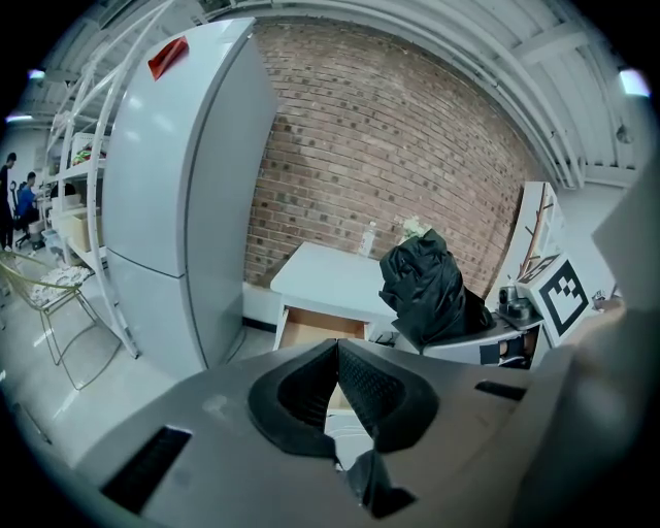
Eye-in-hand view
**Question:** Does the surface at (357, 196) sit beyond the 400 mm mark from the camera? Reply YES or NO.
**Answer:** YES

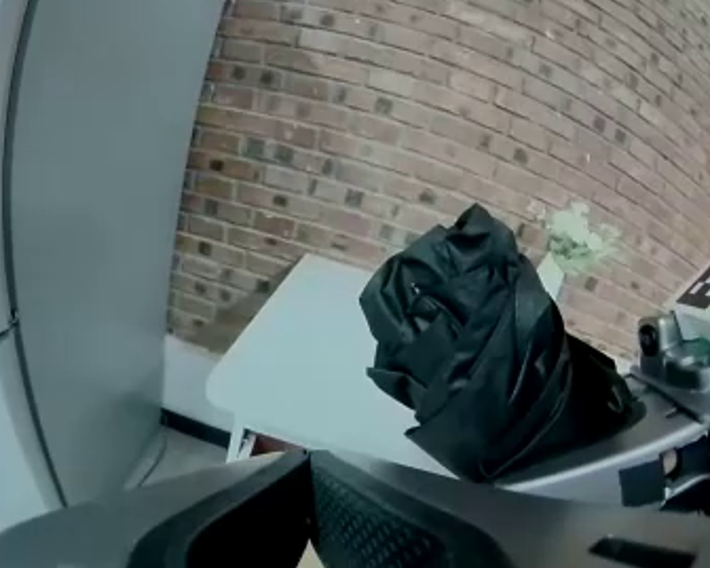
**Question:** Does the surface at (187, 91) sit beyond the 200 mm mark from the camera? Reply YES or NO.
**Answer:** YES

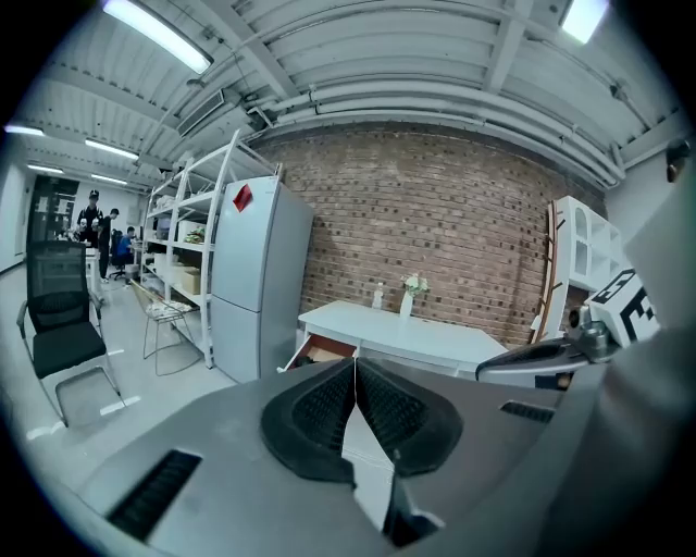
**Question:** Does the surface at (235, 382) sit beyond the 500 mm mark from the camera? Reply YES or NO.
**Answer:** YES

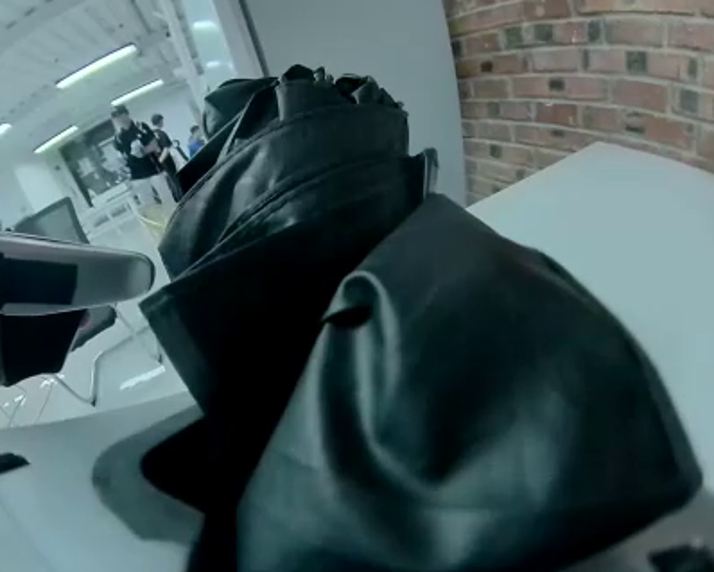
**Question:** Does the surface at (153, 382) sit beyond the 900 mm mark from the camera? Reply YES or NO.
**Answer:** YES

